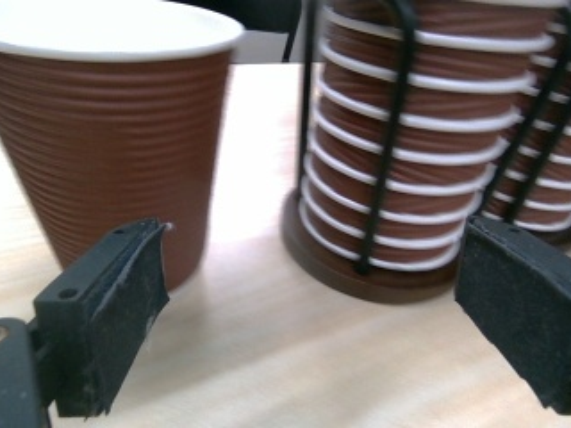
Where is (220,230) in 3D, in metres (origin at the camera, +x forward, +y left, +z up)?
(0.218, 0.037, -0.010)

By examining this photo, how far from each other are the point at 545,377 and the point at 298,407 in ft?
0.298

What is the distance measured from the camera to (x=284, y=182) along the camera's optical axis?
0.271 meters

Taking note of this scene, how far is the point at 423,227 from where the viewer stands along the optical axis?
17.4cm

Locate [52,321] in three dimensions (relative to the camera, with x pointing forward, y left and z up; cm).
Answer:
(6.1, 3.8, -1.7)

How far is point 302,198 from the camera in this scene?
215mm

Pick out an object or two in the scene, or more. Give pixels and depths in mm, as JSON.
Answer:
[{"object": "single brown paper cup", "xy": [99, 125], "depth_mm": 113}]

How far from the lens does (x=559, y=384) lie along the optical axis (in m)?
0.068

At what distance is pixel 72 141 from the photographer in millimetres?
116

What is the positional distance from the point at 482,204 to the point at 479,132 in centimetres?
5.9

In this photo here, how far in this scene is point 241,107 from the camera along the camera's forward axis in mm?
380

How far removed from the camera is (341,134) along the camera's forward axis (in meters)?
0.165

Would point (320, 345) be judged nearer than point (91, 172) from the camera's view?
No

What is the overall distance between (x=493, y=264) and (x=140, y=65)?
4.05 inches

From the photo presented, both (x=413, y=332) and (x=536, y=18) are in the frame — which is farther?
(x=413, y=332)

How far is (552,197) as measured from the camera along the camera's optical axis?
218mm

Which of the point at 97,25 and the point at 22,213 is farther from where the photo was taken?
the point at 22,213

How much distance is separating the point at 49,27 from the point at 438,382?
216mm
